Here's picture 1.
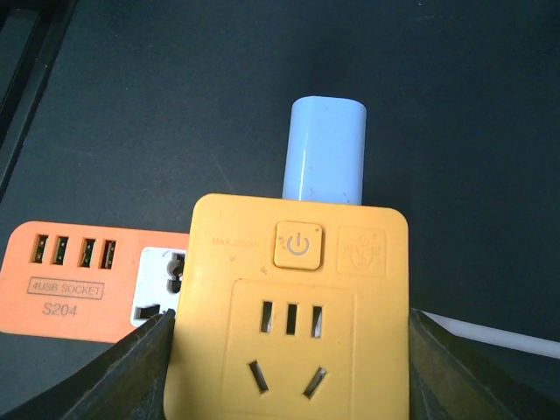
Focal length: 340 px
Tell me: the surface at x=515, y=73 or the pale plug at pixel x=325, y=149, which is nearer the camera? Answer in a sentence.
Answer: The pale plug at pixel x=325, y=149 is in front.
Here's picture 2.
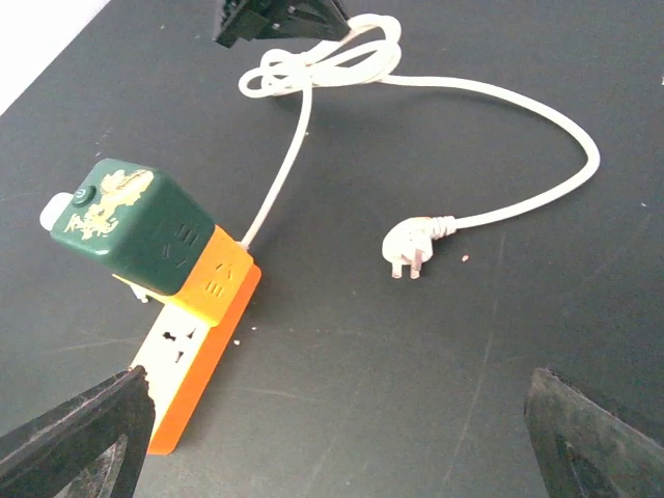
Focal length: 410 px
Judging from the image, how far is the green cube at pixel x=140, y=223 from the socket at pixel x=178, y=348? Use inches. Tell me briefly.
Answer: Straight line: 5.1 in.
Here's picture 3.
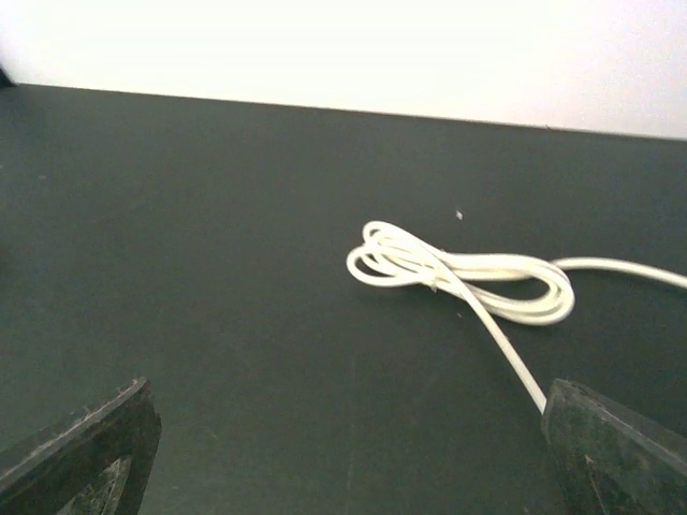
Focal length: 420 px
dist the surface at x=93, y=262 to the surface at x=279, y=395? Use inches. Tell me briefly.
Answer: Somewhere around 10.0 in.
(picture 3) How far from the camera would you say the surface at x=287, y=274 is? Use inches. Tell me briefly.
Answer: Around 15.0 in.
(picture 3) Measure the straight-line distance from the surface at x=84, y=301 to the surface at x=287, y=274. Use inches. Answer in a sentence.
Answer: That's roughly 7.7 in.
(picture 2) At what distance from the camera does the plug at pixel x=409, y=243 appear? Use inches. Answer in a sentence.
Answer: The plug at pixel x=409, y=243 sits about 11.0 in away.
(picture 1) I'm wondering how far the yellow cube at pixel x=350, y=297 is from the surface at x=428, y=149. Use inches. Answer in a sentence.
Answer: I get 5.5 in.
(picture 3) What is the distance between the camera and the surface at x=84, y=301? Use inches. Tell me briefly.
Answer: 15.5 in or so.
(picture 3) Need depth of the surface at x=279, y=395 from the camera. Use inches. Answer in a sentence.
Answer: The depth is 12.2 in.
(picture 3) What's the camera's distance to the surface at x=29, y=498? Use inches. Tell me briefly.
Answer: 2.4 in from the camera.
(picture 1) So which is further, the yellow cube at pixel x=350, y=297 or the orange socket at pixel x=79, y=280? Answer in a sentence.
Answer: The orange socket is further.
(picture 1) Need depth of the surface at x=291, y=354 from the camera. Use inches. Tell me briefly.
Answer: Close to 3.2 in.
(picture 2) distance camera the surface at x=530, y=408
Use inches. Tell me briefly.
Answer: Somewhere near 3.8 in.
